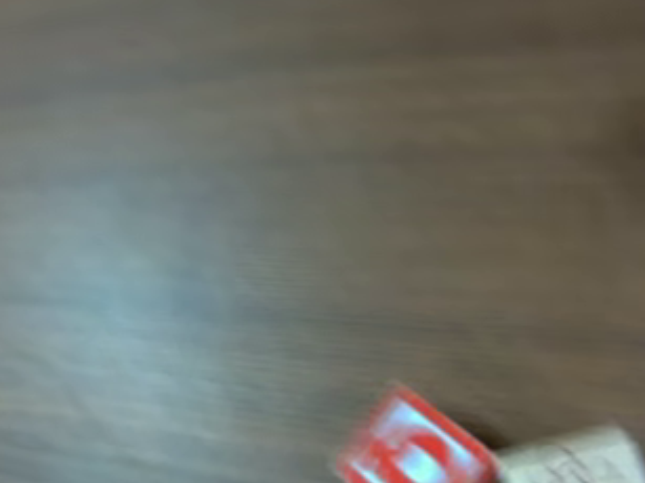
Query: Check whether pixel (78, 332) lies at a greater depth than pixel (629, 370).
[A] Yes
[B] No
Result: A
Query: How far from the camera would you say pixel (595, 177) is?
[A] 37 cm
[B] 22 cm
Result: B
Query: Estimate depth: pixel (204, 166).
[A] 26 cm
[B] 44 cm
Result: A
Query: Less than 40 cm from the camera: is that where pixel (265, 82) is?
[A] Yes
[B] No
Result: A
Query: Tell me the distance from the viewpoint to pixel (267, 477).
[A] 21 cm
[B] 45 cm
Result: A
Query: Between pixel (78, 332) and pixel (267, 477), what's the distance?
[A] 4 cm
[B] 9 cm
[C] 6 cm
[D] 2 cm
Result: B
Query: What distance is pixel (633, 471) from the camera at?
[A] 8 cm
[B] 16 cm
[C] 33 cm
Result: B
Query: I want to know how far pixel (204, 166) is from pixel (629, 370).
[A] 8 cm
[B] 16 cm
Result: B
